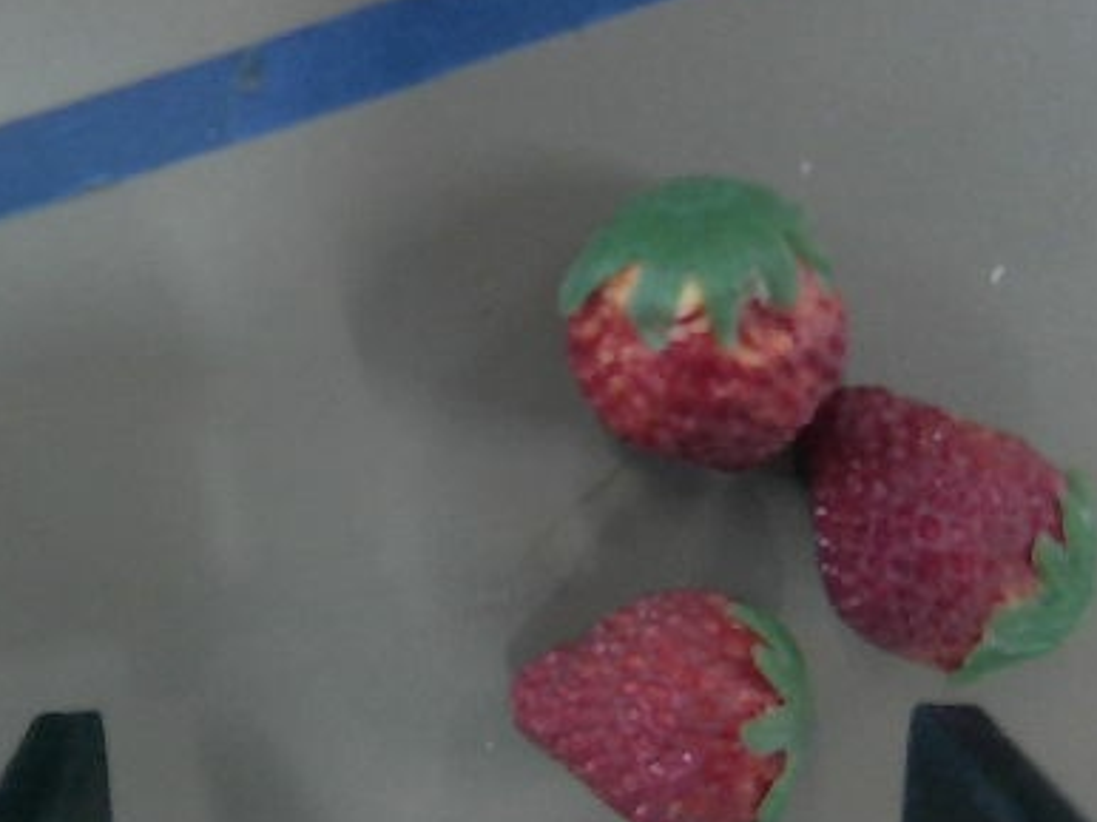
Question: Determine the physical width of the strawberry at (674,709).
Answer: 3.0 cm

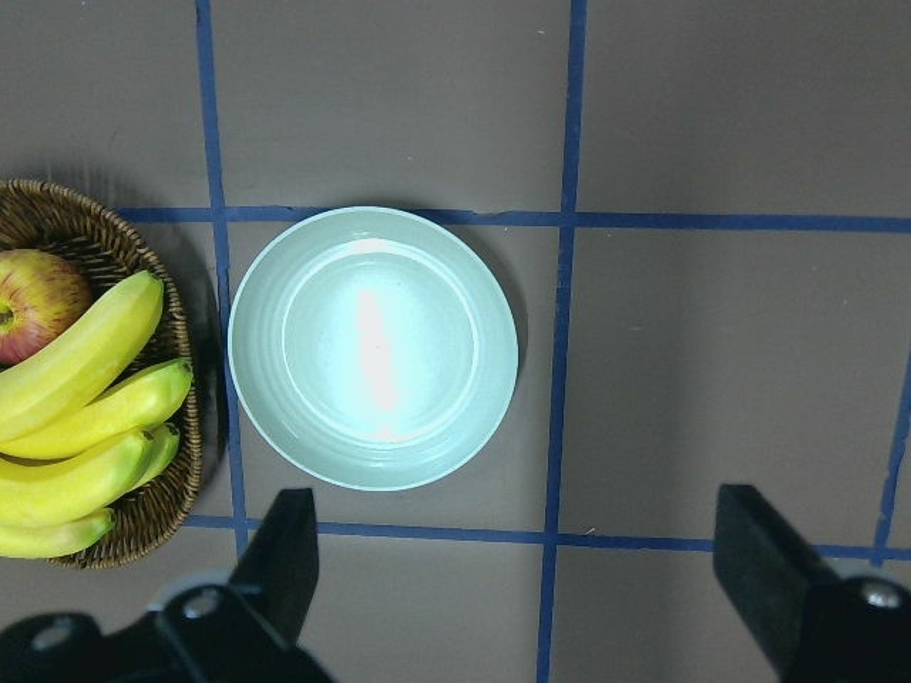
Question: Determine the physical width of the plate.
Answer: 19.7 cm

